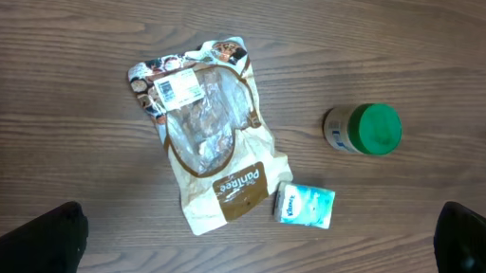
[request] Which half of the picture would contain the jar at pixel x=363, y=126, left or right, after a flip that keeps the top and bottom edges where they are?
[reply] Left
[request] Does the jar come before or after the image centre in a right-to-left scan?
[reply] Before
